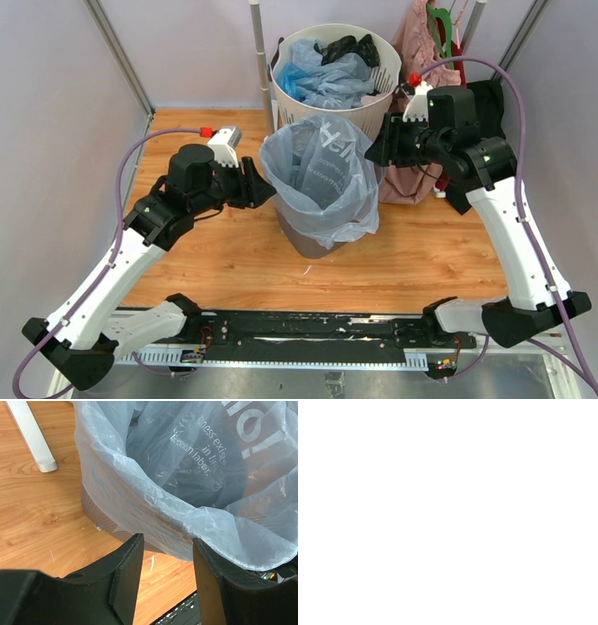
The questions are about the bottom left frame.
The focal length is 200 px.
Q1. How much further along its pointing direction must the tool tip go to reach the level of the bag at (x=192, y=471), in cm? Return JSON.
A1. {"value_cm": 14.5}

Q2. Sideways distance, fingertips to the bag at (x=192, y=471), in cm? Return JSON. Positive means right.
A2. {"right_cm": 3.0}

